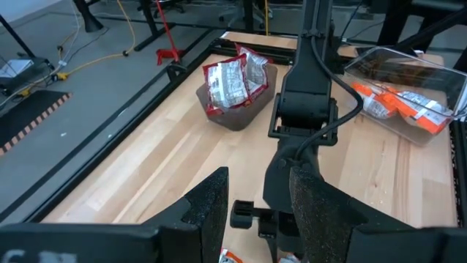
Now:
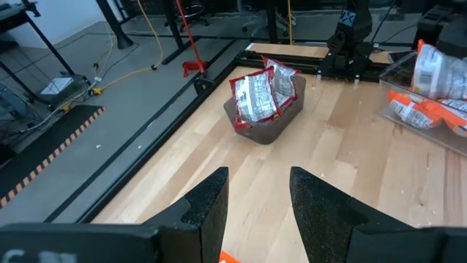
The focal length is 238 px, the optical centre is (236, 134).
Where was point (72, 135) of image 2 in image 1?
[33, 122]
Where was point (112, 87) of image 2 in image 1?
[79, 72]
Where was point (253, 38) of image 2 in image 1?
[229, 28]
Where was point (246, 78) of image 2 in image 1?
[219, 64]
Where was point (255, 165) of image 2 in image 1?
[227, 151]
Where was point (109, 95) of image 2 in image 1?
[75, 81]
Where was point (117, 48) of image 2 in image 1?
[84, 31]
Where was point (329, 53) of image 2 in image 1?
[300, 44]
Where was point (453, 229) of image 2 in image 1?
on the gripper
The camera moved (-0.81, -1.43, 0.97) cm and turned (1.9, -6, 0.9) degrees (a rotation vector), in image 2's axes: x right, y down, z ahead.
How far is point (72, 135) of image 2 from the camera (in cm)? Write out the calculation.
Match in image 1: (33, 122)
Lens distortion: small
Corrected for the turn = (33, 122) rotated by (-1.9, 6, -0.9) degrees = (73, 133)
Shift in y = 133 - 135 = -2 px, too small to triangulate
Depth ≈ 233.0 cm
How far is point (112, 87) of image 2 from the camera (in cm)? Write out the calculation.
Match in image 1: (79, 72)
Lens distortion: small
Corrected for the turn = (79, 72) rotated by (-1.9, 6, -0.9) degrees = (113, 86)
Shift in x = 113 - 112 = 1 px, too small to triangulate
Depth ≈ 287.1 cm
